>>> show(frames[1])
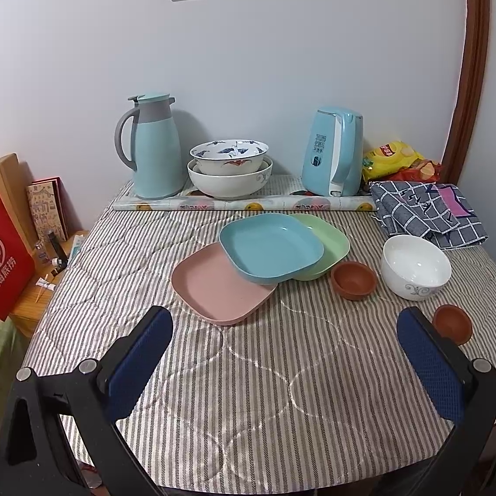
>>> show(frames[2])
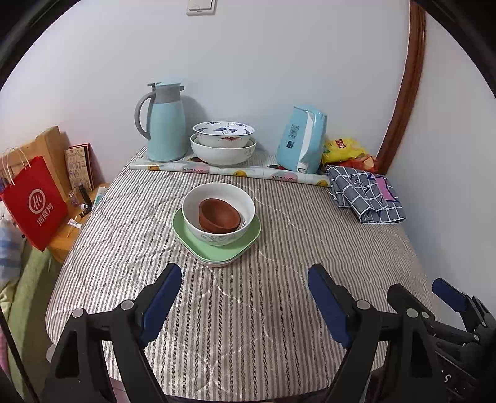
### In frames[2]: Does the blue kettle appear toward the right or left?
left

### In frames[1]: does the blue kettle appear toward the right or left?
right

